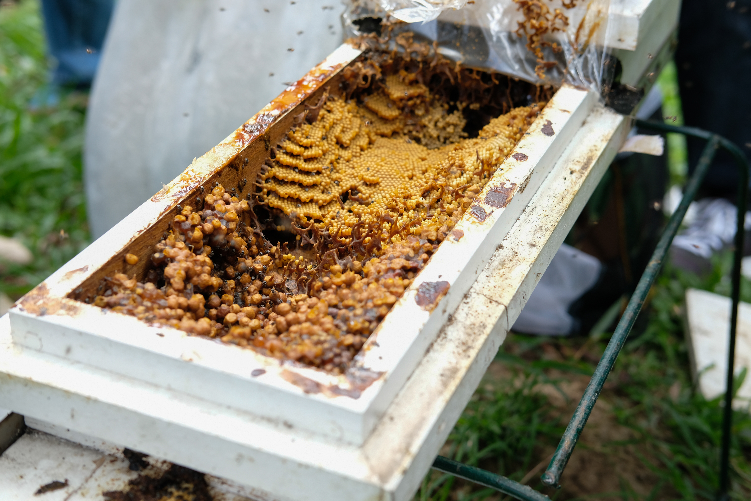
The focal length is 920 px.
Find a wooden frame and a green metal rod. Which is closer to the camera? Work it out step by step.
Wooden frame: pixel (248, 368), depth ≈ 61.9 cm
Green metal rod: pixel (625, 324), depth ≈ 79.0 cm
Depths: 61.9 < 79.0
Answer: wooden frame
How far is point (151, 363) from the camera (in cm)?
63.2
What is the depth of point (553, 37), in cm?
88.6
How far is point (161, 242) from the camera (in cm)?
71.8
